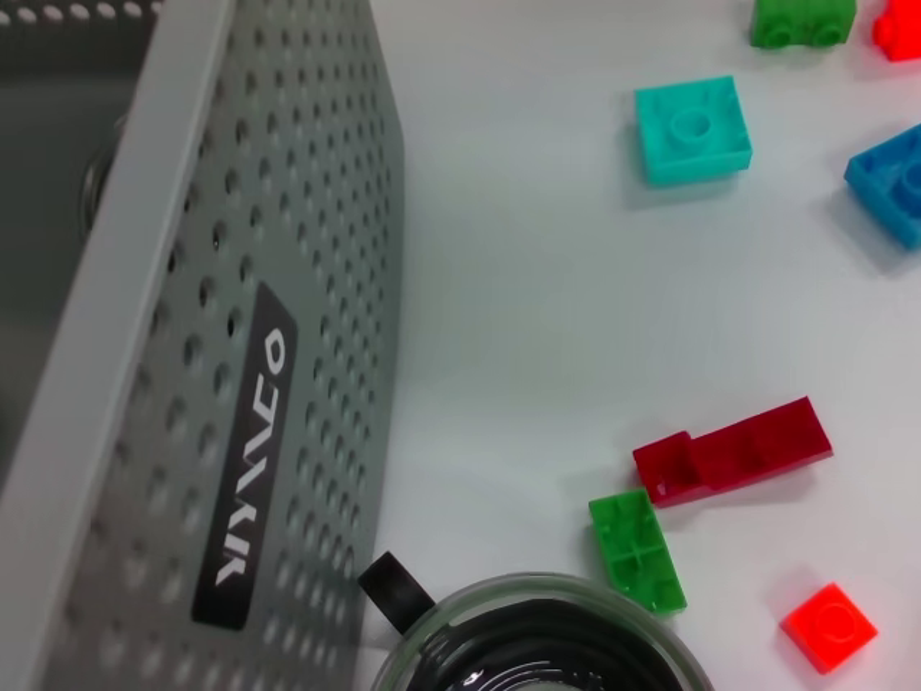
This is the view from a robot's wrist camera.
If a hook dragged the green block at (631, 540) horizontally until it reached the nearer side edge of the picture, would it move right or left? right
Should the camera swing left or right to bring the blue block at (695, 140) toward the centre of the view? right
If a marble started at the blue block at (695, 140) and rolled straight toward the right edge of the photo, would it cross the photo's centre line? no
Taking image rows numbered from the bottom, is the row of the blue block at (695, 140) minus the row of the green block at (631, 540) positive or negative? positive
